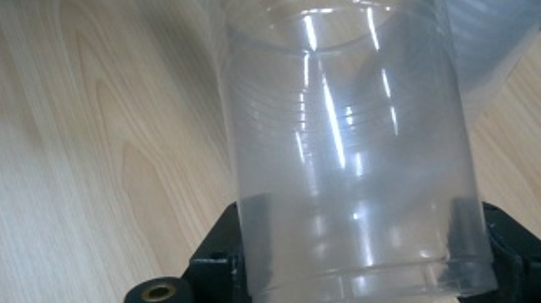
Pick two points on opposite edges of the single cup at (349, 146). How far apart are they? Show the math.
Physical size ≈ 4.8 cm
Opposite edges: (232, 163), (465, 131)
Size in pixels = √((465 - 232)² + (163 - 131)²) = 235 px
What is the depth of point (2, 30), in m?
0.271
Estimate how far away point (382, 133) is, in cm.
7.1
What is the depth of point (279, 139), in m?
0.073
